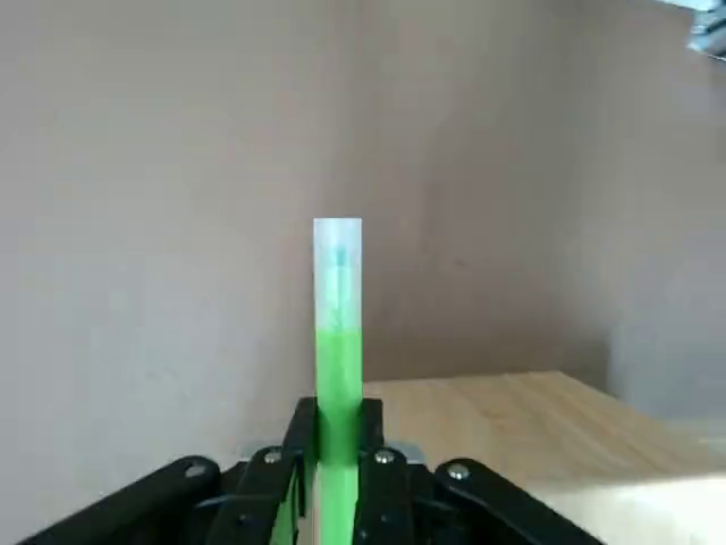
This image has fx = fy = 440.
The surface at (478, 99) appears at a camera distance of 428 millimetres.
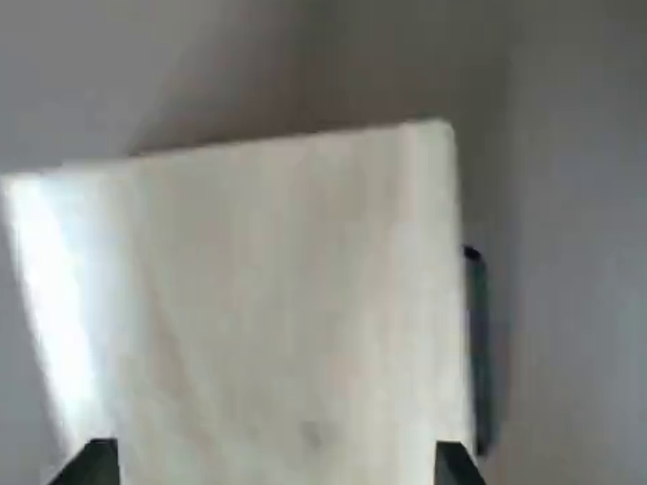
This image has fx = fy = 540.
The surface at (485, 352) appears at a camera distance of 547 millimetres.
